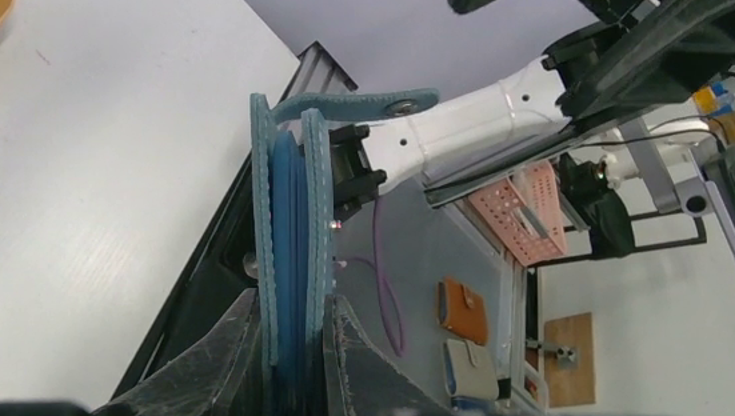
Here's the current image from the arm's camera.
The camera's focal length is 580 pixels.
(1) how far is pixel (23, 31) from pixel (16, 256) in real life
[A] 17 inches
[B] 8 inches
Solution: [B]
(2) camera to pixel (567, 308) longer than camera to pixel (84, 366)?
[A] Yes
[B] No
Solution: [A]
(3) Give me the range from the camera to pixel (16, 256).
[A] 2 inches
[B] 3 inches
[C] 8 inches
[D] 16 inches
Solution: [D]
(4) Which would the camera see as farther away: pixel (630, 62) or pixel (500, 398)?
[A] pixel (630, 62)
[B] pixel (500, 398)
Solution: [B]
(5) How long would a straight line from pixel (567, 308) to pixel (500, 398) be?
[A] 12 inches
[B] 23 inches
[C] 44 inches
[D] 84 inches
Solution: [D]
